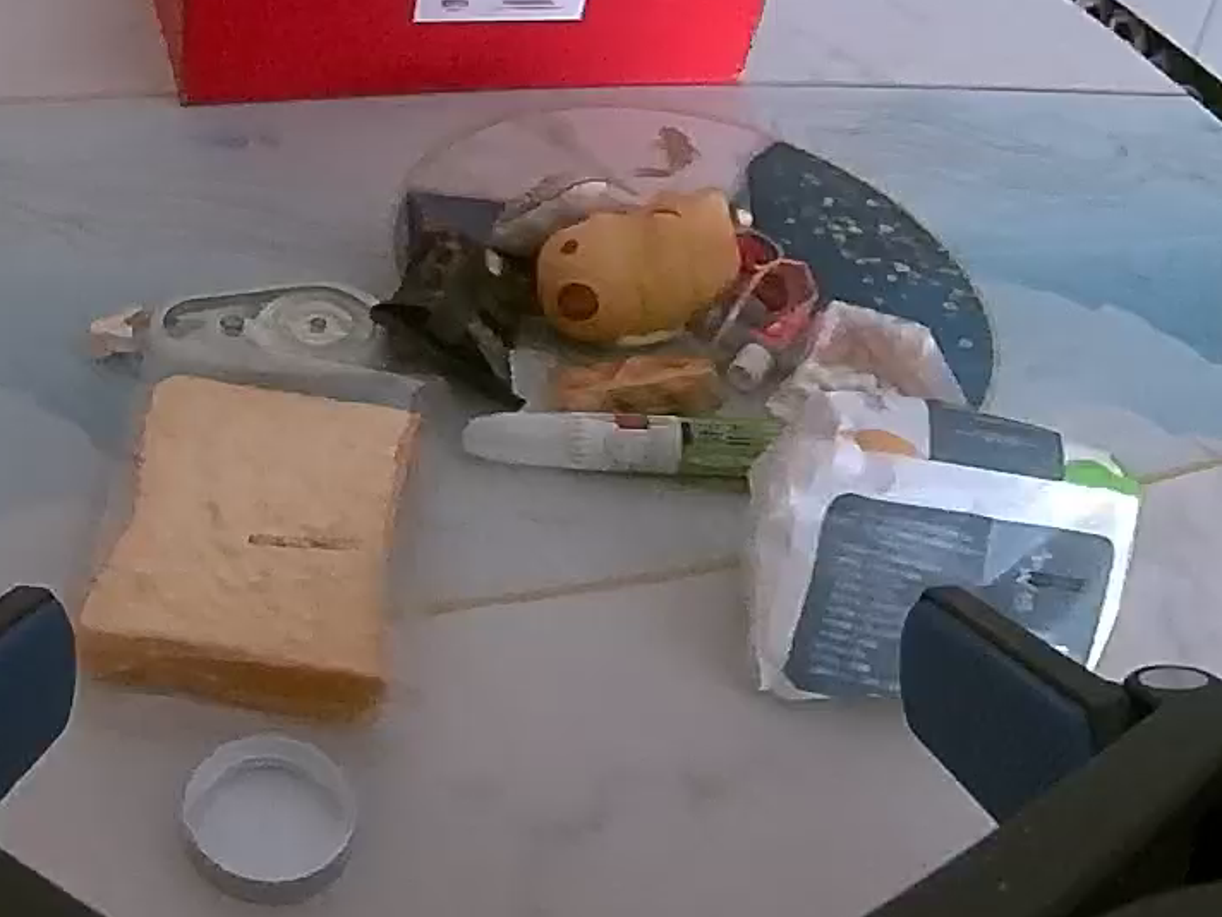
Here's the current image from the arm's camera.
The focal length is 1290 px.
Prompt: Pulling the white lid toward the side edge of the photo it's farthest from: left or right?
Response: Right.

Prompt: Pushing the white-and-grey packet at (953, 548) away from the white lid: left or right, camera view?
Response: Right.

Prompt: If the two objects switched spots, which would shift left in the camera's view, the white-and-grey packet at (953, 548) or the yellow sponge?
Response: The white-and-grey packet.

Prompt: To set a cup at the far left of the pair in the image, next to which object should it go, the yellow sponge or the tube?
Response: The yellow sponge.

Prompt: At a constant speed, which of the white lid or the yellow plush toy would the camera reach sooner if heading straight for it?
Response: The white lid.

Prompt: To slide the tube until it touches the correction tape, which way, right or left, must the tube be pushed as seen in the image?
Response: Left.

